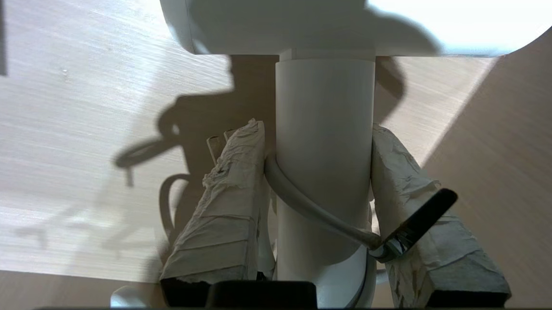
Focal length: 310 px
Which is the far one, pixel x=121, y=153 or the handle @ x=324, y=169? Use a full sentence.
Comparing how far pixel x=121, y=153 and the handle @ x=324, y=169 are from the camera, the farther is pixel x=121, y=153.
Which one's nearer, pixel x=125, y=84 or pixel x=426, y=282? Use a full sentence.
Of pixel x=426, y=282 and pixel x=125, y=84, the one nearer the lens is pixel x=426, y=282.
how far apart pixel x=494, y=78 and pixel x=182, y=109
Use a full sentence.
Taking depth into account, pixel x=494, y=78 and pixel x=182, y=109 are 18.5 cm apart.
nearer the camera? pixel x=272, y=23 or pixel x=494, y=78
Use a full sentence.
Comparing how far pixel x=272, y=23 and pixel x=494, y=78 are from the camera, the nearer is pixel x=272, y=23.
